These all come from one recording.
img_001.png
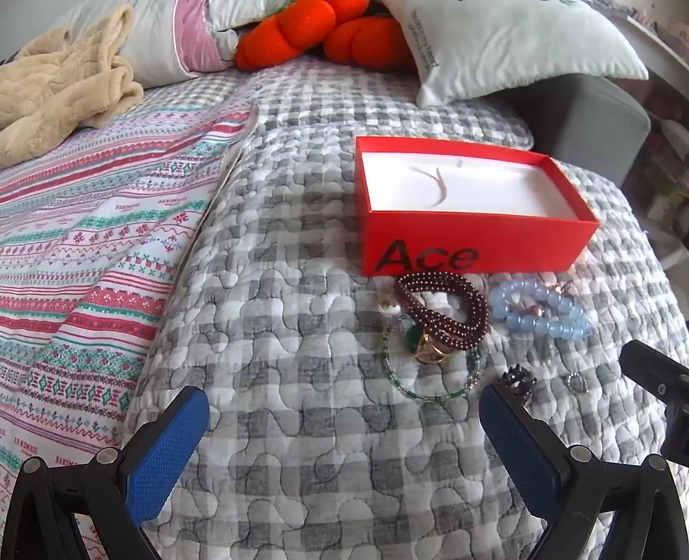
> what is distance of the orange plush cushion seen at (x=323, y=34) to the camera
52.3 cm
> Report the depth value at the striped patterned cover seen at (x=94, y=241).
30.2 cm
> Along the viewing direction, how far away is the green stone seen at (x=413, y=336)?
18.0 cm
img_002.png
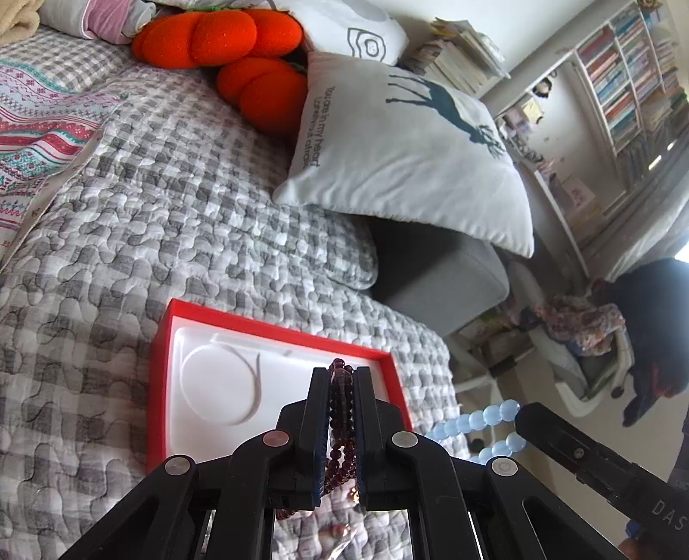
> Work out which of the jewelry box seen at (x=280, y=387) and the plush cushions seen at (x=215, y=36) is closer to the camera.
the jewelry box
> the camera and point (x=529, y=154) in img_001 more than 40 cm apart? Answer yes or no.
no
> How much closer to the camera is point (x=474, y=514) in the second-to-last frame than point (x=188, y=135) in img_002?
23.7 cm
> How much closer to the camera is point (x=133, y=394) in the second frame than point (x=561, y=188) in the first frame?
6.0 cm
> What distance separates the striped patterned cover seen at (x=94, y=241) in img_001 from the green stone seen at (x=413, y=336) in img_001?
38.5 cm
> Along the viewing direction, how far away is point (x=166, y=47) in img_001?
49.6 cm
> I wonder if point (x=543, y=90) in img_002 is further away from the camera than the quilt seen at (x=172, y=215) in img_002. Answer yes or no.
yes
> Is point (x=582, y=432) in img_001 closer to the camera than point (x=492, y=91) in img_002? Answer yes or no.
yes
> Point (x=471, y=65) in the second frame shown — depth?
66.1 cm
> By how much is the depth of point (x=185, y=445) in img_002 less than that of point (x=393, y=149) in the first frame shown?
10.0 cm
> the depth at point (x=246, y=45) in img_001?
54.2 cm
